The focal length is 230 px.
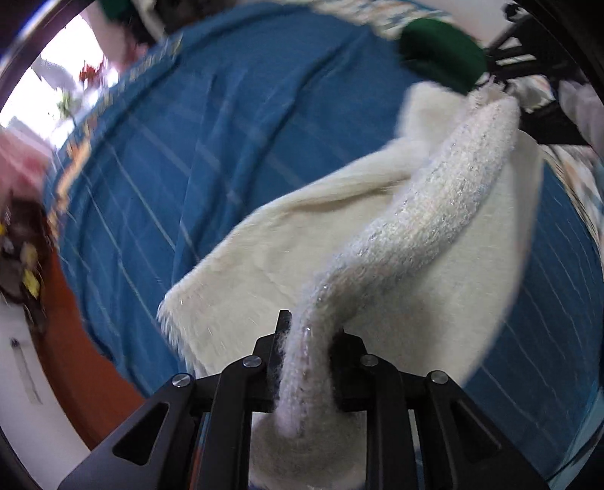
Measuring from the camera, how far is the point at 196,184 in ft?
0.688

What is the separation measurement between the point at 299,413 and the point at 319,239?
5.26 inches

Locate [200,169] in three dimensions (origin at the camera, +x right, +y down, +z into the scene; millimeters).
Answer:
(-112, -87, 215)

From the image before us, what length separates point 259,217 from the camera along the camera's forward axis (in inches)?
7.02

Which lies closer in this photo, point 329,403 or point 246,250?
point 329,403

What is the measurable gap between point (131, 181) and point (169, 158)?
6.0 centimetres

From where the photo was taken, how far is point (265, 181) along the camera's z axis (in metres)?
0.210

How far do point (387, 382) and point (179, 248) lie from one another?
19.1cm

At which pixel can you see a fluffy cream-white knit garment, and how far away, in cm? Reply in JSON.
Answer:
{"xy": [264, 271], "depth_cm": 17.2}

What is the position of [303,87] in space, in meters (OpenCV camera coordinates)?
(-0.003, -0.215, 0.245)

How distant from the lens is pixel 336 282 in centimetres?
9.5

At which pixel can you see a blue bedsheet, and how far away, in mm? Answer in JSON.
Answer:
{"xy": [181, 143], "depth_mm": 227}

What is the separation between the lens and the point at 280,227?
0.587 feet

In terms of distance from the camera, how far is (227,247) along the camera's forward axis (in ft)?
0.551

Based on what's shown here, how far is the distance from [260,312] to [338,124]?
213 mm

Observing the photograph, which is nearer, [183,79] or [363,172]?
[363,172]

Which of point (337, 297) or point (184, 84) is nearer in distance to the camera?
point (337, 297)

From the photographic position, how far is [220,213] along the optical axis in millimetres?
197

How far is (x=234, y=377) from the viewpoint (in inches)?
2.60
